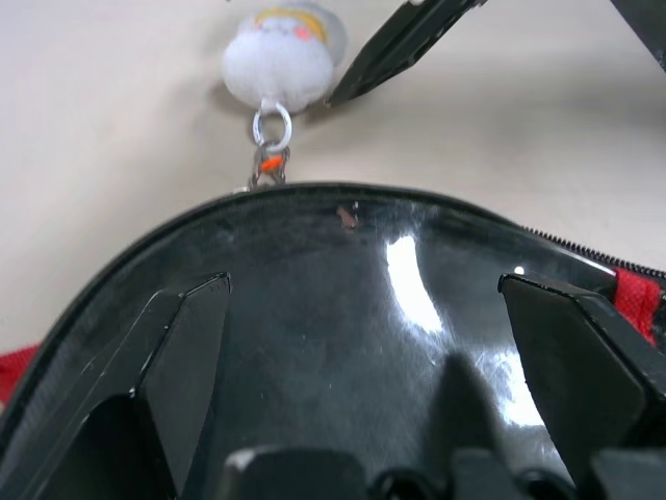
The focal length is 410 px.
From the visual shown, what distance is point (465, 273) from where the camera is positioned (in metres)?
0.122

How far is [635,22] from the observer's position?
0.933 ft

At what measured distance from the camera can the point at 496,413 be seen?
0.343 ft

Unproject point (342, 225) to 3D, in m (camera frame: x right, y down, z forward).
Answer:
(0.003, -0.008, 0.129)

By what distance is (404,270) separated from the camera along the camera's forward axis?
125 millimetres

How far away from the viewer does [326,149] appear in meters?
0.194

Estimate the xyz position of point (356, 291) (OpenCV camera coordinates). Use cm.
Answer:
(0.7, 1.2, 12.2)

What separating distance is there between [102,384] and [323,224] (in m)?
0.081

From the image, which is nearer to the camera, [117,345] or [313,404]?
[117,345]

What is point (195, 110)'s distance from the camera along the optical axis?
8.41 inches

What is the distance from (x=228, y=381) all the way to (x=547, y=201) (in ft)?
0.510

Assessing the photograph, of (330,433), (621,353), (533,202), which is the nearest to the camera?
(621,353)

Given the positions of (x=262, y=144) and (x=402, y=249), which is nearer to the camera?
(x=402, y=249)

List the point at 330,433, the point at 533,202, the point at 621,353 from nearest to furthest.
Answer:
1. the point at 621,353
2. the point at 330,433
3. the point at 533,202

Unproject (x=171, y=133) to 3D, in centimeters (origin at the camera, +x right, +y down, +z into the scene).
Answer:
(-8.0, -5.8, 20.1)

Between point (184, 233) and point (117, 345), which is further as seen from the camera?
point (184, 233)

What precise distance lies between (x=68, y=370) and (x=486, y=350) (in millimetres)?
108

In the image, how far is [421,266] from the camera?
12.5 centimetres

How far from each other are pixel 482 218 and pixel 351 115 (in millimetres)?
107

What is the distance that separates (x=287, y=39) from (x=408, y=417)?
6.29 inches

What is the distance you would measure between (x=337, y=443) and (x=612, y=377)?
0.194ft

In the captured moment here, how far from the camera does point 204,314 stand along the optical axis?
0.086m

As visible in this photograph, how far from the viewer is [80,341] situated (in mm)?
103
